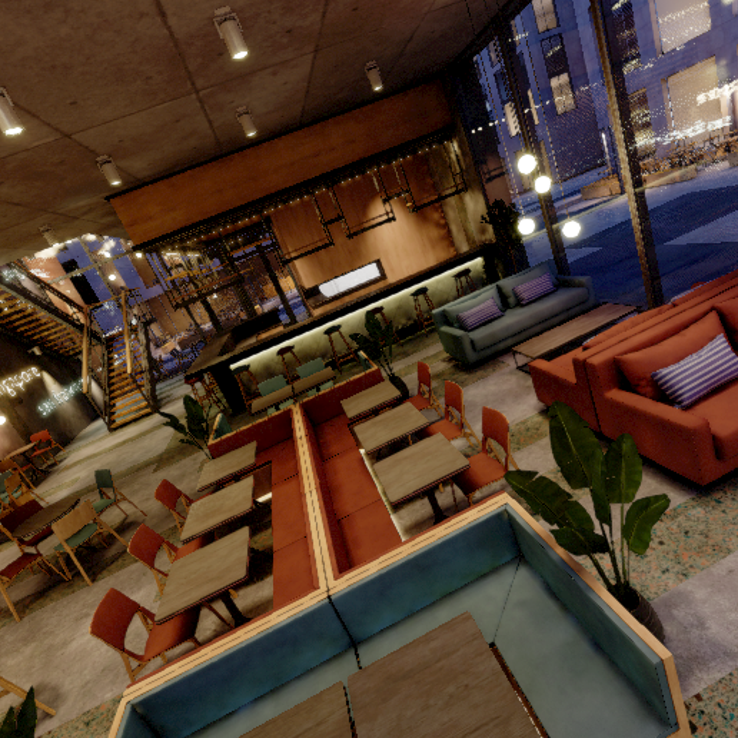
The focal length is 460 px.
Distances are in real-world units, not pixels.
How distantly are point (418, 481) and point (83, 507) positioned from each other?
442 centimetres

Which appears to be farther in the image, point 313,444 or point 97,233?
point 97,233

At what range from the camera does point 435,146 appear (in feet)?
34.8

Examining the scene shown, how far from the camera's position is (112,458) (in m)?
10.4

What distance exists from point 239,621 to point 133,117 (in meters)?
5.54

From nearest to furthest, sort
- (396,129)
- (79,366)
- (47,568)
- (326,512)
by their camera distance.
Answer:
(326,512)
(47,568)
(396,129)
(79,366)

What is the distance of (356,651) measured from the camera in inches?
104

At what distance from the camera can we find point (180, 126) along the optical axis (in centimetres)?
642

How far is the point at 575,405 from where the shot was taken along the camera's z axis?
427cm

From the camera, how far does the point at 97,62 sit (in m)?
4.13

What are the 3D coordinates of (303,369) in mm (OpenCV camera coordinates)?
(-1065, 18, 7746)

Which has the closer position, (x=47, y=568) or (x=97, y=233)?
(x=47, y=568)

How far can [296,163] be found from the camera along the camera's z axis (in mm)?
8963

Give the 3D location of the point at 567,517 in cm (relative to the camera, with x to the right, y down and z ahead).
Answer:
(108, 80, 240)

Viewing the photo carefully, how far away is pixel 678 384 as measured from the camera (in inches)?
132

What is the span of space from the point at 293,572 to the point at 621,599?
224cm

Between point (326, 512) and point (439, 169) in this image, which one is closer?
point (326, 512)

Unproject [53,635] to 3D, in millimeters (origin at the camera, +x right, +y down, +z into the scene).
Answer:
(-3209, 2734, 4830)

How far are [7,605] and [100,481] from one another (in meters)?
1.69

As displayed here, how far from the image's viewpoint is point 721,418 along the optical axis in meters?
3.09

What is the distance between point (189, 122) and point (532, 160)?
4.55 meters

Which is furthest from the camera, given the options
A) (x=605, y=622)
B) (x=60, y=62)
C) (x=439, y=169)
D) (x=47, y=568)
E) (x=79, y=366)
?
(x=79, y=366)

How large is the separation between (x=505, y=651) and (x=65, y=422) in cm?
1536
